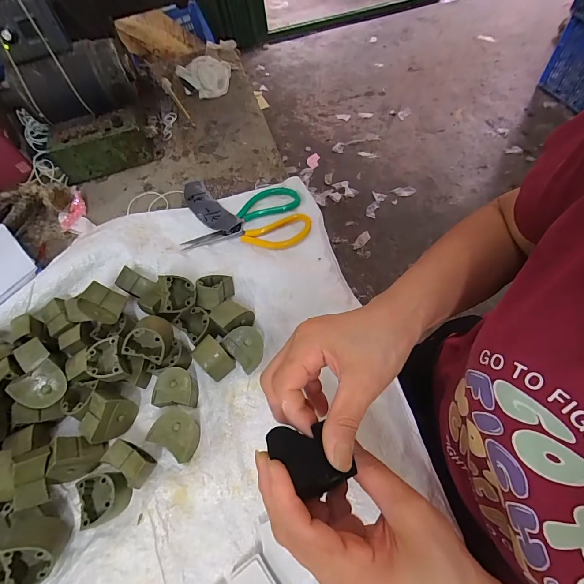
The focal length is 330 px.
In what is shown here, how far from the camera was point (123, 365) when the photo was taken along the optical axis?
1.218 feet

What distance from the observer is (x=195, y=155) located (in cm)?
59.4

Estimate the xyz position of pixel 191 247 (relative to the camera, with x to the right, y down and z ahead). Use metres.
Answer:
(-0.151, -0.068, 0.495)

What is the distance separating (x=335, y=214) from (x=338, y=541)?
4.227 ft

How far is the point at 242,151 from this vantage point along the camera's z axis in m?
0.585

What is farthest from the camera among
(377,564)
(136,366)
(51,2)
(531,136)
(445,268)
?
(531,136)

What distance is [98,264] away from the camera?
0.460 meters

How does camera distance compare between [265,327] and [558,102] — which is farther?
[558,102]

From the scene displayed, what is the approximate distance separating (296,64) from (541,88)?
1.270 meters

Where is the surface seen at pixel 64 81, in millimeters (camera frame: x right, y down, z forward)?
(-336, -311, 486)

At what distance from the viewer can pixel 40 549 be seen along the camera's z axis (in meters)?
0.295

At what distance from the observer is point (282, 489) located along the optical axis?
193 mm

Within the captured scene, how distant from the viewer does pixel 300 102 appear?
1.746 meters

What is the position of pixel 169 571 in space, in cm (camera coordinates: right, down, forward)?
(-11.6, 26.6, 31.3)

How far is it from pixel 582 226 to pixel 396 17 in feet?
8.012

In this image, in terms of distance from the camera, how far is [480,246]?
28.9cm

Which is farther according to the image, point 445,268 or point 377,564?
point 445,268

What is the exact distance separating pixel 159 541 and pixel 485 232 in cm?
43.1

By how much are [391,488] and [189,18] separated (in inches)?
87.89

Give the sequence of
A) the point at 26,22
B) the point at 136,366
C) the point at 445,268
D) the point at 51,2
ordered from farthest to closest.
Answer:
the point at 51,2 → the point at 26,22 → the point at 136,366 → the point at 445,268

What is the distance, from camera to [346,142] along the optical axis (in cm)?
157.9

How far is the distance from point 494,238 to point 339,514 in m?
0.262

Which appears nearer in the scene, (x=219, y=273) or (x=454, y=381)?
(x=454, y=381)
